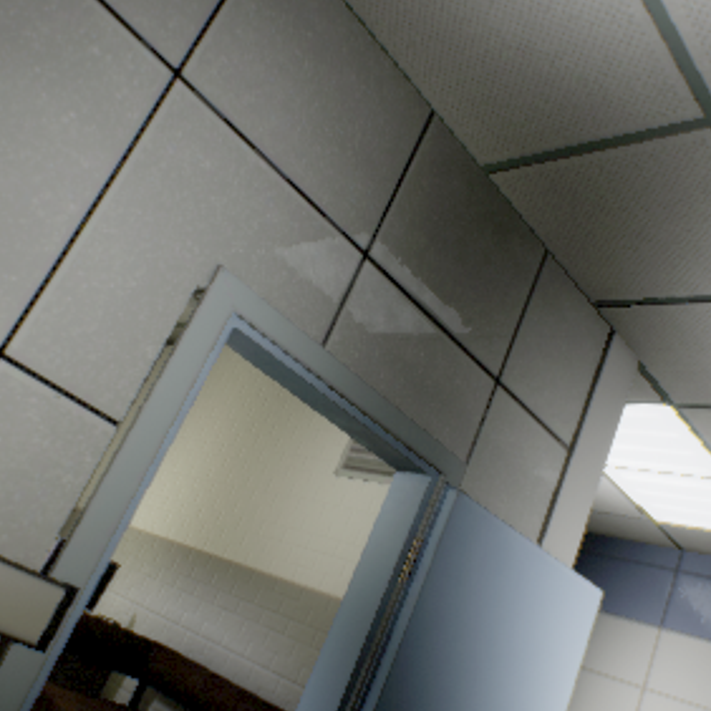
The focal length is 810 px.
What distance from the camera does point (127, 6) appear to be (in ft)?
7.78

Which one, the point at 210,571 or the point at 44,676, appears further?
the point at 210,571

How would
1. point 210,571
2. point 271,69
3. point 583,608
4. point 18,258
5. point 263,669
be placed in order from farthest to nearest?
point 210,571 → point 263,669 → point 583,608 → point 271,69 → point 18,258

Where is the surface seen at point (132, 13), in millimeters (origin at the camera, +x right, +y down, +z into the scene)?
(-651, -995, 2379)

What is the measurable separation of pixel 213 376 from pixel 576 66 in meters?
4.59

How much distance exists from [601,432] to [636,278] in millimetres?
827

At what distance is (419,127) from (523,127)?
0.40m

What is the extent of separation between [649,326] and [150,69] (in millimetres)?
2645

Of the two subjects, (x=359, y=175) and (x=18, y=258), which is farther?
(x=359, y=175)

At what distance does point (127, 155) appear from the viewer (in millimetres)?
2369

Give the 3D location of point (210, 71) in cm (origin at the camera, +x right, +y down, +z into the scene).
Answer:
(-46, -89, 256)

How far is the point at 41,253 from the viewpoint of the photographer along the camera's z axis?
2.20 meters

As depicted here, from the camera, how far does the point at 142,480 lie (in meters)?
2.36

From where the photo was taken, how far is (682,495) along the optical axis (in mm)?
5696

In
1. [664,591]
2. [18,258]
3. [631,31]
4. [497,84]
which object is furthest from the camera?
[664,591]

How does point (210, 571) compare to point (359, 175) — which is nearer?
point (359, 175)

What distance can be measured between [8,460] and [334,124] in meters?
1.58

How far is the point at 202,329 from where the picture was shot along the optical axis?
8.20 ft

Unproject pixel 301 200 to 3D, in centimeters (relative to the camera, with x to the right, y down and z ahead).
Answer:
(-19, -53, 280)

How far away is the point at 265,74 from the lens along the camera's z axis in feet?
8.85

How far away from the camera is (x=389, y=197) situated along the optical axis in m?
3.08

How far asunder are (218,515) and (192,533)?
25 centimetres

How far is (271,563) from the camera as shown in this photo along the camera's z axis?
4963 millimetres
